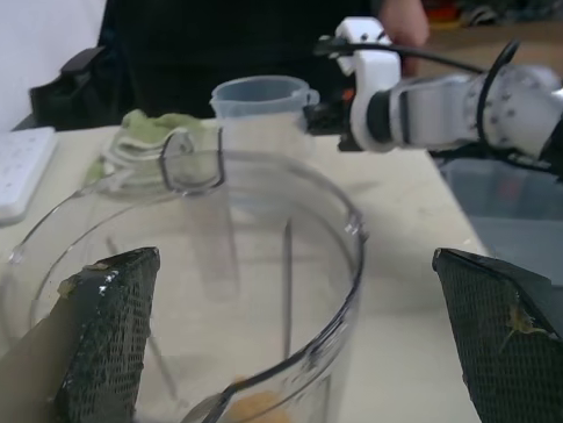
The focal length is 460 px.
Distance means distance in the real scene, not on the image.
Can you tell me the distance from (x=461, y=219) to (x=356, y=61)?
18.2cm

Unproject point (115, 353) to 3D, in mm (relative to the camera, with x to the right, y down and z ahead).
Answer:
(-26, 23, 72)

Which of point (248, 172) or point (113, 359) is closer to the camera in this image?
point (113, 359)

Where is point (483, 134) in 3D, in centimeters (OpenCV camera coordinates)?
(14.5, -5.5, 33.8)

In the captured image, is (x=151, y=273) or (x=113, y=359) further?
(x=151, y=273)

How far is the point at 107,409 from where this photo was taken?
6.7 cm

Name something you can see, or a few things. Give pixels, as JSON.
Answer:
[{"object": "person", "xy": [231, 15]}]

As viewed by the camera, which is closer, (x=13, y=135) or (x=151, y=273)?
(x=151, y=273)

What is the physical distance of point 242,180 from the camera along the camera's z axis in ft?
0.714

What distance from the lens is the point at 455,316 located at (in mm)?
95

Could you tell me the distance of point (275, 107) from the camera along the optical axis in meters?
0.449

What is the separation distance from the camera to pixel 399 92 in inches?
14.86

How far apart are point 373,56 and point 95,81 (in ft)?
2.861

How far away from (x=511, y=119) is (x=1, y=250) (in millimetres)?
468

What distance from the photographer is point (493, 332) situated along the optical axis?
0.078m

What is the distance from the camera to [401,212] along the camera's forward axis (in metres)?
0.464

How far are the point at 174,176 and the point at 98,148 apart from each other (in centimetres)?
44.8

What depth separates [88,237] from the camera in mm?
199
